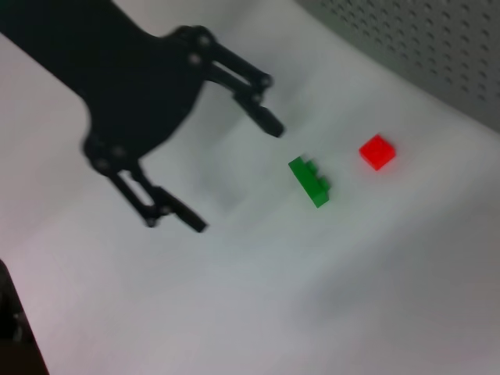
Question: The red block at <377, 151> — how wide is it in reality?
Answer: Around 17 mm across.

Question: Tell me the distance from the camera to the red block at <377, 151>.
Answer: 294 mm.

